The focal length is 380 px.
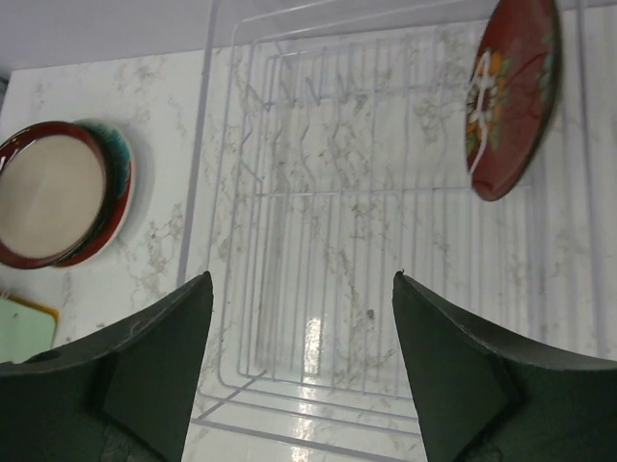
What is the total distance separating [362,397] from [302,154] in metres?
0.266

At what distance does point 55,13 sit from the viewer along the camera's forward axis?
492 millimetres

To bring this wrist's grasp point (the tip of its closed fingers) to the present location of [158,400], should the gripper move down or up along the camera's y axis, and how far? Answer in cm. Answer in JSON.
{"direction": "down", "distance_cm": 2.2}

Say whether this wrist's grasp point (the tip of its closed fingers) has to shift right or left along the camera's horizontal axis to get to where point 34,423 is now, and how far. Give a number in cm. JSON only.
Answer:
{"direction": "left", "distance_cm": 3.9}

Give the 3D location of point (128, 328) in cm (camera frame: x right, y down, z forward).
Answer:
(-4.4, 2.4, 9.2)

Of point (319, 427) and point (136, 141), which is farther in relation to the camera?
point (136, 141)

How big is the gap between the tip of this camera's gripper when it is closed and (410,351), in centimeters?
4.7

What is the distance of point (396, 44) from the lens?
0.419 meters

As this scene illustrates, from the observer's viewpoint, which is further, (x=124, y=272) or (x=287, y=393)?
(x=124, y=272)

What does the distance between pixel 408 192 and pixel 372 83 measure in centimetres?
13.4

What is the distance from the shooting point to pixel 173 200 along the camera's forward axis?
0.491 m

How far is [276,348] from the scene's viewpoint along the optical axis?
405 millimetres

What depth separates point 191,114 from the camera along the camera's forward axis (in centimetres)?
50.7

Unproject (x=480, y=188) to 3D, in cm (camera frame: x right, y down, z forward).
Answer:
(14.7, -3.7, 31.7)

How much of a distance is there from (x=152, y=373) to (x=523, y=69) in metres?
0.294

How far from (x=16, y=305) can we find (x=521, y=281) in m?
0.650

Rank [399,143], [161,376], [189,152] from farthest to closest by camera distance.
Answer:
1. [189,152]
2. [399,143]
3. [161,376]

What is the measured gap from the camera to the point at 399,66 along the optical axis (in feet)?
1.353

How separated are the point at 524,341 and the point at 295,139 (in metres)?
0.388

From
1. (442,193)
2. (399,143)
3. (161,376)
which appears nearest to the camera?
(161,376)

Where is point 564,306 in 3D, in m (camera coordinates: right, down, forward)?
(0.221, 0.064, 0.320)

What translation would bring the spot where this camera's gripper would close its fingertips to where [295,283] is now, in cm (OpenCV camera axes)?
(-1.0, 3.5, 26.1)

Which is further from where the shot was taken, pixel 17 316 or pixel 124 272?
pixel 17 316

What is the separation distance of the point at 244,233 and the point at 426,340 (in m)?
0.355

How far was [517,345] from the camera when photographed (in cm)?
7.9

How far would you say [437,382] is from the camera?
0.327 ft

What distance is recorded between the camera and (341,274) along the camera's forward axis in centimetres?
39.4
